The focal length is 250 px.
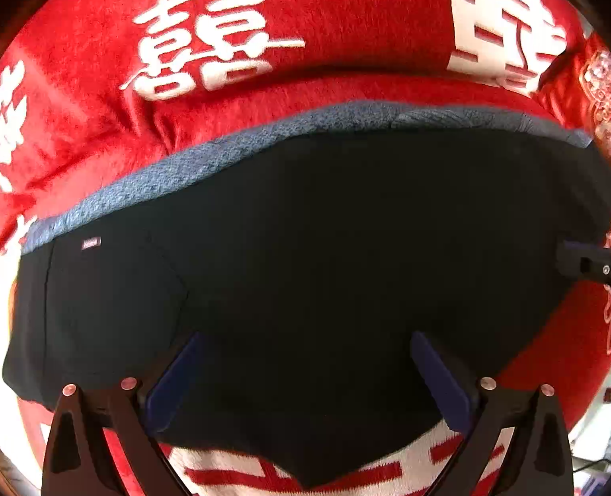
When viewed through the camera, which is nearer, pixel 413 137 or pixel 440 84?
pixel 413 137

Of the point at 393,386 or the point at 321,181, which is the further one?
the point at 321,181

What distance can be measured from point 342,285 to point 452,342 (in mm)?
64

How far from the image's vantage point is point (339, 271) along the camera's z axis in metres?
0.115

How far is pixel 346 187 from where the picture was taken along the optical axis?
5.10 inches

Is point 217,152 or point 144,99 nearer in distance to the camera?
point 217,152

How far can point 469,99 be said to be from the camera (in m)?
0.186

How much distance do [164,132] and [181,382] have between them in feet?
0.749

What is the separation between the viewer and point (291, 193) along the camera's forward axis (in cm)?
13.0

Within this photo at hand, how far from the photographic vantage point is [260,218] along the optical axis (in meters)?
0.125

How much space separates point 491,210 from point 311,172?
114 mm

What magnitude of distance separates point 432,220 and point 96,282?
21.7 centimetres

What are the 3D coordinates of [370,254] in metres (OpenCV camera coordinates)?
(0.032, 0.003, 0.116)

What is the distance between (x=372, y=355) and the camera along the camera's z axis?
4.01 inches

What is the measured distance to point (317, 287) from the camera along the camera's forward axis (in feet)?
0.373

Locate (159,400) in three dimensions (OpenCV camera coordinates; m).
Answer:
(-0.050, 0.051, 0.060)

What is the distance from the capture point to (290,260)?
118mm
